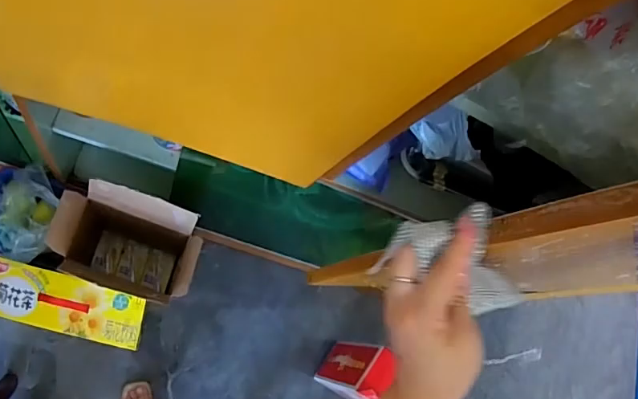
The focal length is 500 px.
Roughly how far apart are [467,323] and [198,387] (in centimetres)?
98.9

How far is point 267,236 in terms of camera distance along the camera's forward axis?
1.248 meters

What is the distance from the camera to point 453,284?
0.968 feet

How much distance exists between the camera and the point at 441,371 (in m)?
0.284

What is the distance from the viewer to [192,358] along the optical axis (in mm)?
1147

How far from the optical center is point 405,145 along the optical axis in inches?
25.26

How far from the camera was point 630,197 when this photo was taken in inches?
7.61

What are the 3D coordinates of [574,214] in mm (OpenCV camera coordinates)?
(128, 4, 228)

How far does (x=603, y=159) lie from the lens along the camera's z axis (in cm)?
41.0

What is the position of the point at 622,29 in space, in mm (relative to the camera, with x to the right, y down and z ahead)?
(226, -143, 316)

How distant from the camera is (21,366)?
37.74 inches

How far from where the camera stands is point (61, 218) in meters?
0.762

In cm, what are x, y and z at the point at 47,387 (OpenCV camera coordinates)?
(-66.9, 41.7, 100.2)
